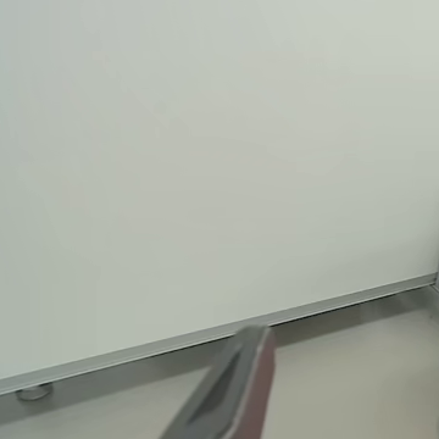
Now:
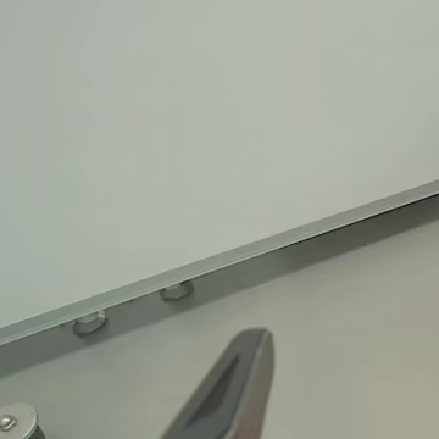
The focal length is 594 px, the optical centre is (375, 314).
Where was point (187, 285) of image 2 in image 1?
[47, 388]
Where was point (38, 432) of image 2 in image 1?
out of view
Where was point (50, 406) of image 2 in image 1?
out of view
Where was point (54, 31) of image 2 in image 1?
out of view
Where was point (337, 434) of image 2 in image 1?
out of view
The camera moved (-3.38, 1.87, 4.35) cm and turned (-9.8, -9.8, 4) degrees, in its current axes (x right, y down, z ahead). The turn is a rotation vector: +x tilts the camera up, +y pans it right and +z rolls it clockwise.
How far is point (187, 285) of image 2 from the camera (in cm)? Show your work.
Same point in image 1: (47, 388)
Lens distortion: too large to triangulate
Depth by eye ~ 73.3 cm
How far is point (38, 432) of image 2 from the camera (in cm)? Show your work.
Same point in image 1: out of view, so can't triangulate
Depth by eye ~ 53.4 cm
